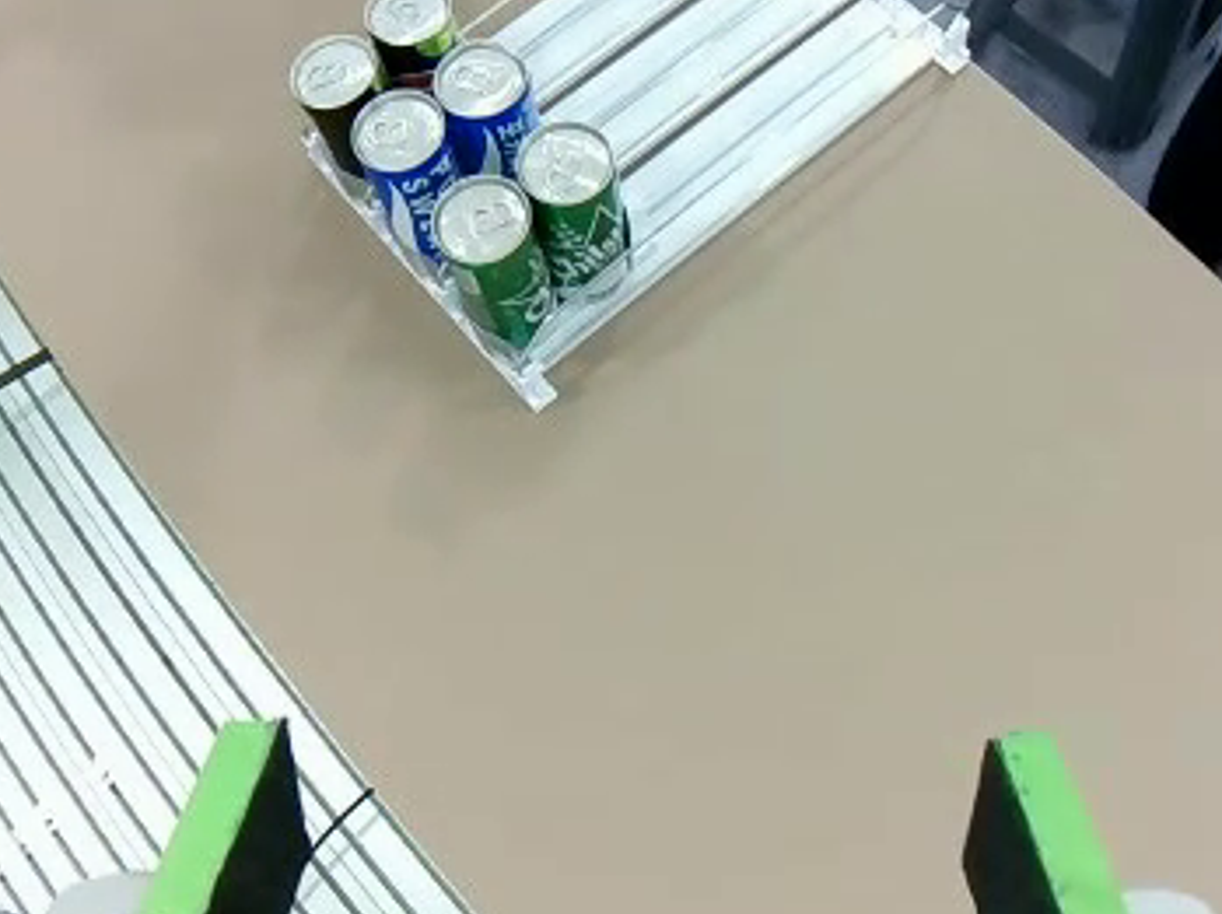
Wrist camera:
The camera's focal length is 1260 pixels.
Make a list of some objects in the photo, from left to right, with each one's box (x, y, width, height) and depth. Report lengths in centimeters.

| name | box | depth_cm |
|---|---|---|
| blue soda can | [350, 88, 109, 175] | 66.0 |
| green soda can | [434, 179, 123, 171] | 64.6 |
| blue soda can | [434, 42, 105, 133] | 66.4 |
| green soda can | [515, 123, 115, 175] | 64.7 |

